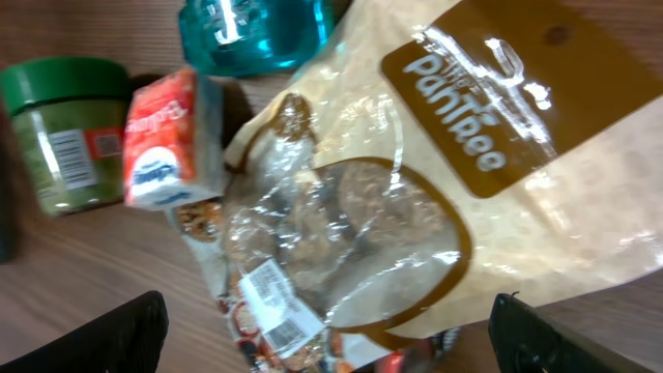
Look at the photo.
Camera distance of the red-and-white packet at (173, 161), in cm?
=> 17.0 cm
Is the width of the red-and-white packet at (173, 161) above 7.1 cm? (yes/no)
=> no
